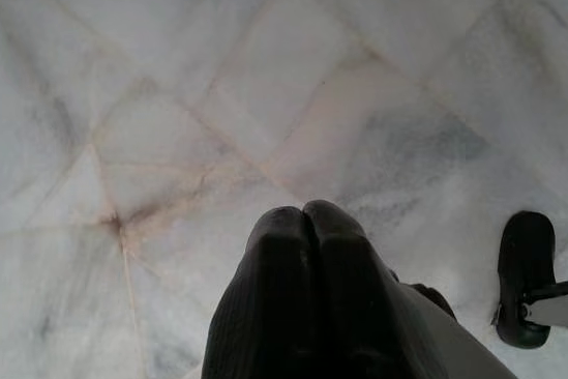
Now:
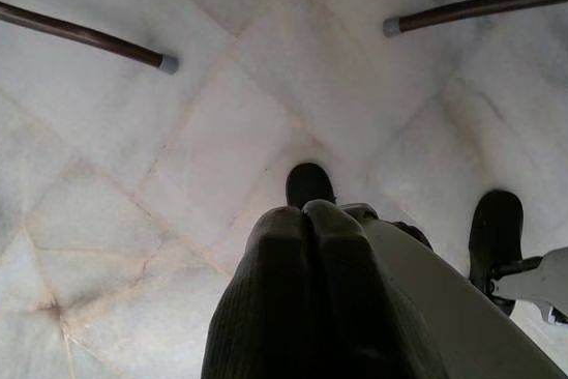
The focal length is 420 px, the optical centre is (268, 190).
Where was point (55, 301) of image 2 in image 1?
[116, 215]
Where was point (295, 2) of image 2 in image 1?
out of view
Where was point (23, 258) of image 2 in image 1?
[88, 173]
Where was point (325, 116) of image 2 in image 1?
[382, 29]
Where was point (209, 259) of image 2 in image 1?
[266, 172]
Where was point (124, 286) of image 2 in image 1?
[182, 199]
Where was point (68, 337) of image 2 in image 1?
[127, 250]
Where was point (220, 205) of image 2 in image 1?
[278, 118]
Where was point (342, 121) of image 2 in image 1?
[399, 34]
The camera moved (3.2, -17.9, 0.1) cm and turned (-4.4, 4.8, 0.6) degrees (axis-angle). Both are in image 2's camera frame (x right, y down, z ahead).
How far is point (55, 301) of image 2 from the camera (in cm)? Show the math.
Match in image 1: (116, 215)
Lens distortion: small
With the camera's turn undone = (116, 215) rotated by (4.4, -4.8, -0.6) degrees = (75, 185)
Disparity in y = 185 - 301 = -116 px
Pixels from centre = 185 - 190 = -5 px
Depth = (focal length · move down - pixels from centre · move ahead) / disparity = (420 · (-17.9) - (-5) · 0.1) / (-116) = (-7518 - (-0.5)) / (-116) = -7517.5 / (-116) = 64.8 cm
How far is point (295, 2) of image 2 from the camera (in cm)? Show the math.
Match in image 1: out of view, so can't triangulate
Depth by eye ≈ 59.7 cm
